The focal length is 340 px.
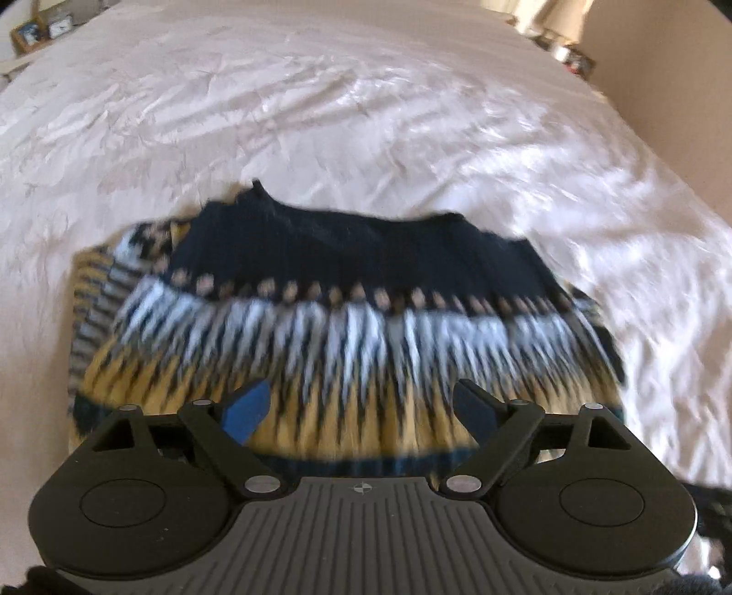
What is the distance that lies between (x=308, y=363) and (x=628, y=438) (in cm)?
16.1

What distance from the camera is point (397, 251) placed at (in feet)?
0.82

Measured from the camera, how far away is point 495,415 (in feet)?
0.33

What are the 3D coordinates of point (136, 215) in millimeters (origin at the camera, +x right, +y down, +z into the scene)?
(-178, -71, 217)

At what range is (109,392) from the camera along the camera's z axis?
149mm

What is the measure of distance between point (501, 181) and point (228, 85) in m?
0.35

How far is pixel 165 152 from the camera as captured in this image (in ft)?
0.84

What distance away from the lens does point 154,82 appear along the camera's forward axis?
321 mm

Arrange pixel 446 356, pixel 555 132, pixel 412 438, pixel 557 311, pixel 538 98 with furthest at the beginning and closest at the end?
pixel 538 98 > pixel 555 132 > pixel 557 311 > pixel 446 356 > pixel 412 438

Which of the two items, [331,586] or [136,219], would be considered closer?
[331,586]

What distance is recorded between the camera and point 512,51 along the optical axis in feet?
2.44

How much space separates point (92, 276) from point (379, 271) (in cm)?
20.5

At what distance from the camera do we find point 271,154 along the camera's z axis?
28.3 centimetres

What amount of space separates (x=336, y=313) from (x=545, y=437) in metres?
0.15

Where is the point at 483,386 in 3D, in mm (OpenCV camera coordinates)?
(78, 52, 208)

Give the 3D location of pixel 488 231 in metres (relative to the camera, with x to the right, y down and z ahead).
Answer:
(0.111, -0.066, 0.282)

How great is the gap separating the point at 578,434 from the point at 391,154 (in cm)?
31.1

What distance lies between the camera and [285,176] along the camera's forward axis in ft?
0.90

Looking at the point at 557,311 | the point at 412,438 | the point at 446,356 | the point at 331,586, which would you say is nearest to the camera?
the point at 331,586

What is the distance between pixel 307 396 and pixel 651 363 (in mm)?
353

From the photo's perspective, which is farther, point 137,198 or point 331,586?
point 137,198

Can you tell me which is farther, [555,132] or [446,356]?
[555,132]

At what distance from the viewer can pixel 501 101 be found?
49.6 centimetres
